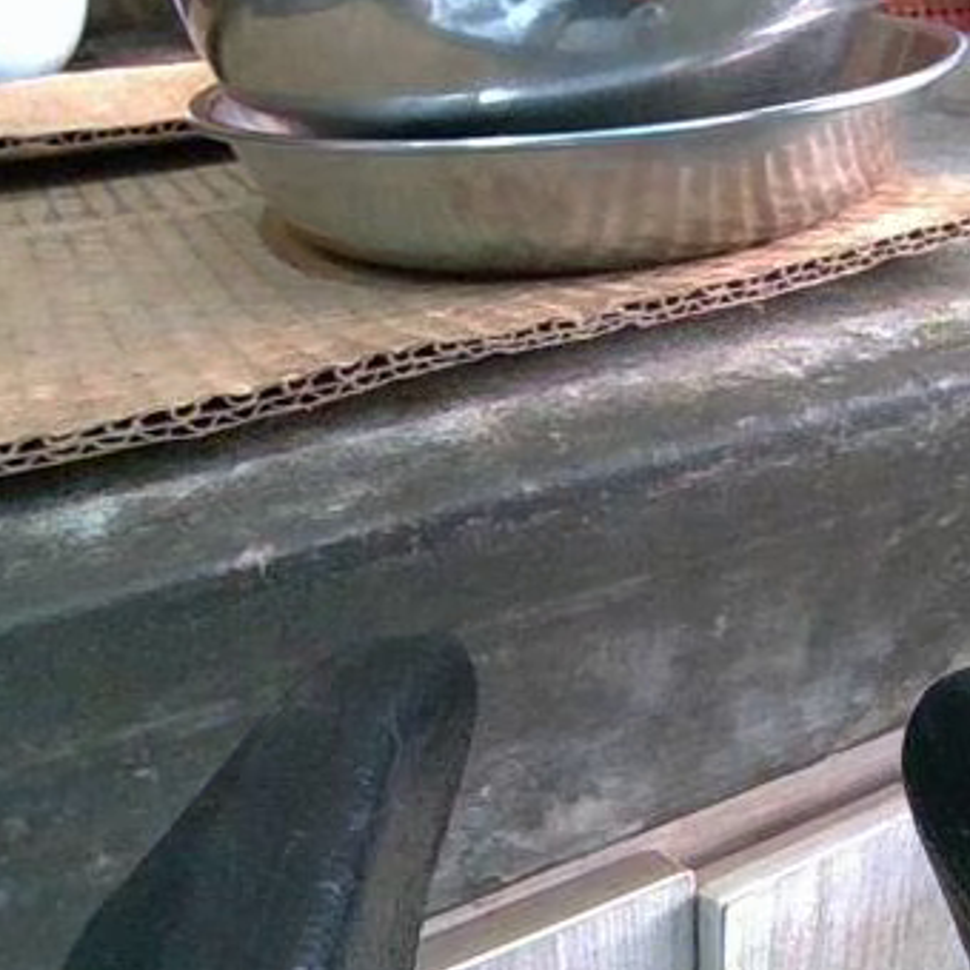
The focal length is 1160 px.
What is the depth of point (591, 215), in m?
0.202
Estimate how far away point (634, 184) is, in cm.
19.7
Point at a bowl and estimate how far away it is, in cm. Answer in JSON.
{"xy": [666, 192], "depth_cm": 20.0}
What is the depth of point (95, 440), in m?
0.157
